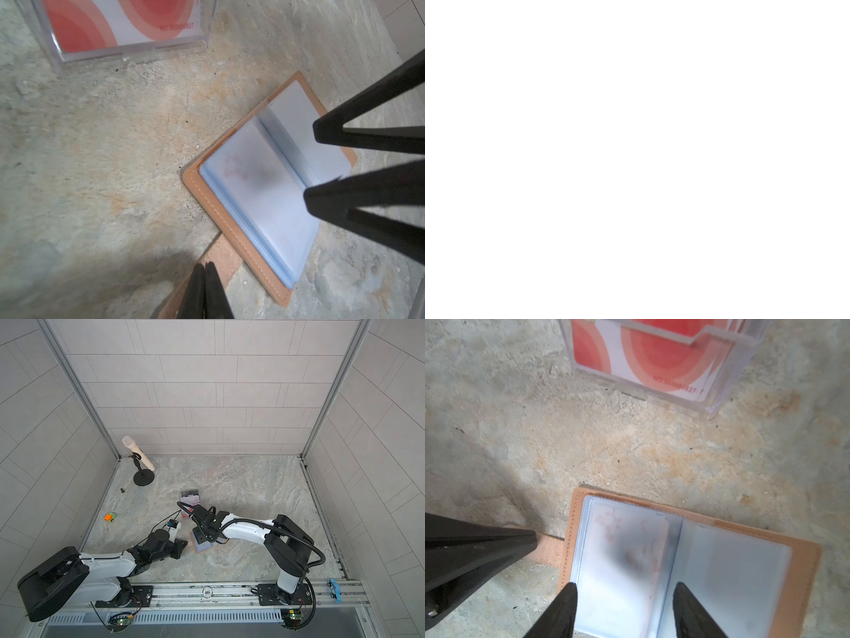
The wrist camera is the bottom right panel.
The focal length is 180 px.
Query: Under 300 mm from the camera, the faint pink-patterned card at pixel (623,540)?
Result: yes
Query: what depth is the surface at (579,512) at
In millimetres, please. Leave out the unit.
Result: 133
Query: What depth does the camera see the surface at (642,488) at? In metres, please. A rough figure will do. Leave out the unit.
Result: 0.13
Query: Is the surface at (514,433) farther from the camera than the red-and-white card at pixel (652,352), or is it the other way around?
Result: surface at (514,433)
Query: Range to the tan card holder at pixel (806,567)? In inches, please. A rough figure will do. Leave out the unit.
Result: 5
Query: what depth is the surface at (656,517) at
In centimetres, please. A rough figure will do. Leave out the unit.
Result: 13
